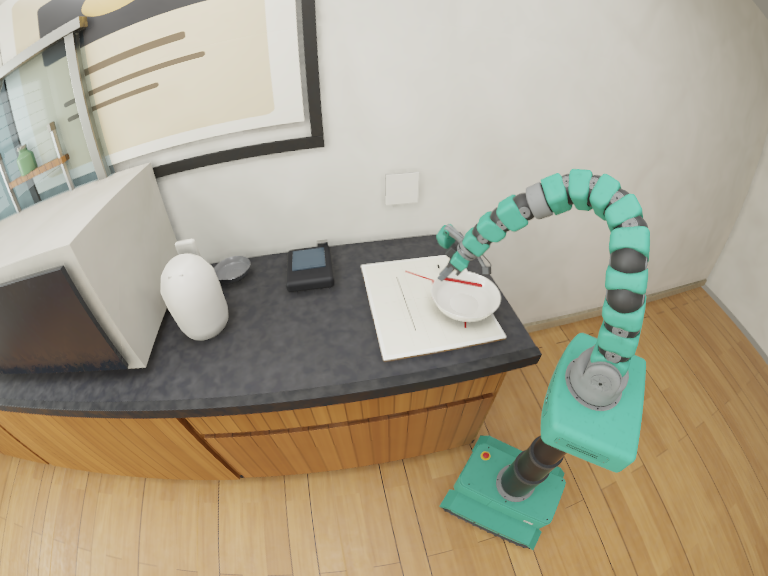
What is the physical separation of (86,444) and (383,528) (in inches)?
62.25

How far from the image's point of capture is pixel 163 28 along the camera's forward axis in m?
0.79

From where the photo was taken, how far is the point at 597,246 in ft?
6.41

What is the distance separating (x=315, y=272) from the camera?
1.34 meters

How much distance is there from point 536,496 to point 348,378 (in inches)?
42.75

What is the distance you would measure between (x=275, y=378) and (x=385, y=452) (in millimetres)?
767

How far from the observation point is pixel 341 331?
117.3 cm

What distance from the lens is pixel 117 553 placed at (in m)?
1.03

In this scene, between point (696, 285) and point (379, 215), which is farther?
point (696, 285)

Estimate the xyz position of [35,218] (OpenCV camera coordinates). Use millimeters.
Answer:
(-1438, -287, 833)

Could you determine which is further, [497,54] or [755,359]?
[755,359]

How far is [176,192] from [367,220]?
88.9 cm

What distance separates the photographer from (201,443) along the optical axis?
1183 millimetres

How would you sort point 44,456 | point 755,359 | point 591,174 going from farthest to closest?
point 755,359 → point 44,456 → point 591,174

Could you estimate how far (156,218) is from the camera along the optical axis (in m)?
1.17

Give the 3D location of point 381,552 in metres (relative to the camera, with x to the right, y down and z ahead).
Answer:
(-0.012, 1.266, 1.268)

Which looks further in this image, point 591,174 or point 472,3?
point 472,3

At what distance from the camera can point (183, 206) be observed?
129.1 cm

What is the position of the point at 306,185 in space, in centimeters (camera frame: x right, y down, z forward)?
(-33.1, -43.8, 137.0)

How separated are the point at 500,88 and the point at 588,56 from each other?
0.54m

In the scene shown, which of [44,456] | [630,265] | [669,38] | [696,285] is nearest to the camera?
[630,265]

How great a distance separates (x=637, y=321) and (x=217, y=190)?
1526 millimetres

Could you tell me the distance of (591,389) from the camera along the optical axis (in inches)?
27.77
